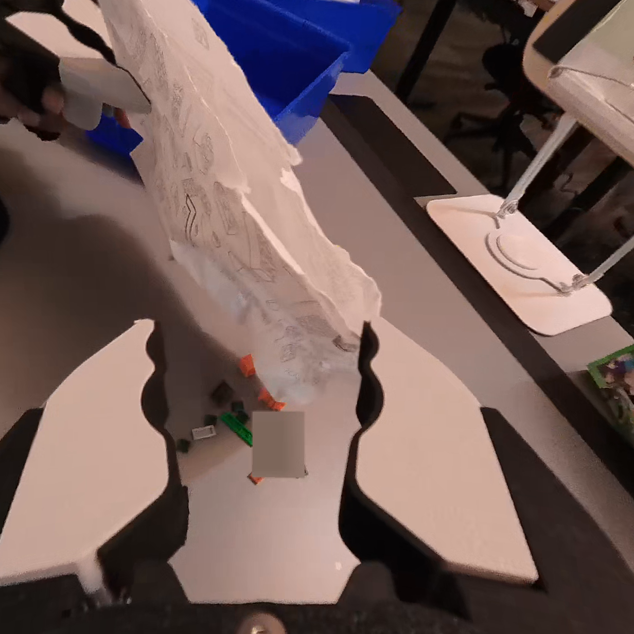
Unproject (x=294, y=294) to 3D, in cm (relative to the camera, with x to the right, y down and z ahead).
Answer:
(-1.0, -0.7, 14.9)

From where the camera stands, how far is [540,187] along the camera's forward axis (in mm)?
2079

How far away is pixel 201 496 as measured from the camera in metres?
0.256

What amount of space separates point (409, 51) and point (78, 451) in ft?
12.841

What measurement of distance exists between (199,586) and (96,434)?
0.665ft

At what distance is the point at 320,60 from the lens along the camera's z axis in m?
0.581

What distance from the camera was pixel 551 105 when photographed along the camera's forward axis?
5.744 feet

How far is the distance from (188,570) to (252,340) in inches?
6.07

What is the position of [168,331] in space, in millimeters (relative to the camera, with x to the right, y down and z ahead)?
(-124, 13, 326)

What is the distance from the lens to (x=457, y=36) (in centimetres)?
402.1

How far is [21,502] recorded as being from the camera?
6.1cm

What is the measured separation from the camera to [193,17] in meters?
0.202

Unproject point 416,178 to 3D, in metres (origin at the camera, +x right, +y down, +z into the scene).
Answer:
(0.132, -0.190, 0.626)

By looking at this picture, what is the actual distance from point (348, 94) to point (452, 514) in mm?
767

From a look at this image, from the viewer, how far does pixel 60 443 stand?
73 mm

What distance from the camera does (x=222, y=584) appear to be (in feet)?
0.753

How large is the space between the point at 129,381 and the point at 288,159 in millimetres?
124

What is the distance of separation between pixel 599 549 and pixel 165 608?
64 mm
